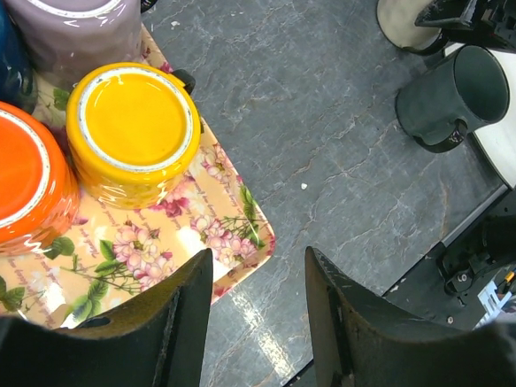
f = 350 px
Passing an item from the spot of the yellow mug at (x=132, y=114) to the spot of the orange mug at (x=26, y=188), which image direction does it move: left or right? Left
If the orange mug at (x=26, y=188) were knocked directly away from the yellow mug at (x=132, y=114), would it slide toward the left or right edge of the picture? Left
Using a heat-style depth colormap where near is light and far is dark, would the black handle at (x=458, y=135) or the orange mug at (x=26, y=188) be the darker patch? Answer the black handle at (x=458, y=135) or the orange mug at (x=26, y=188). The black handle
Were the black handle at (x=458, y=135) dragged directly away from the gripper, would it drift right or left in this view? Right
